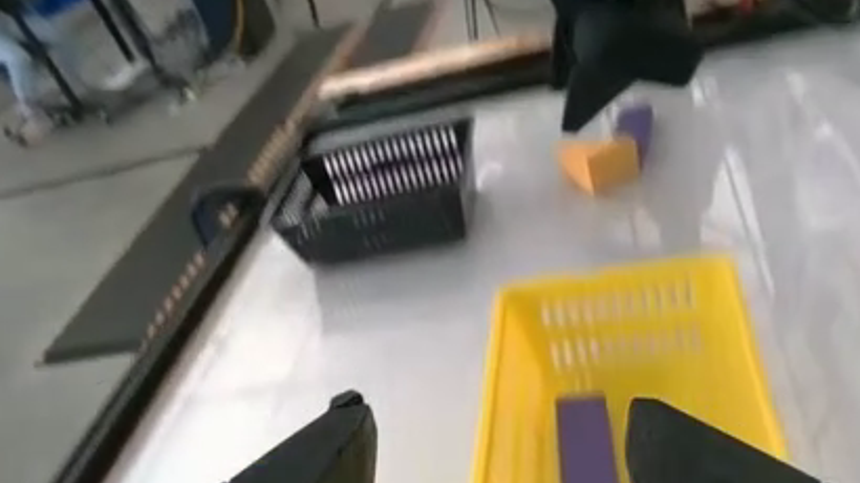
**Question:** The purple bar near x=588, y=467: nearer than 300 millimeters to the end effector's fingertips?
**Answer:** yes

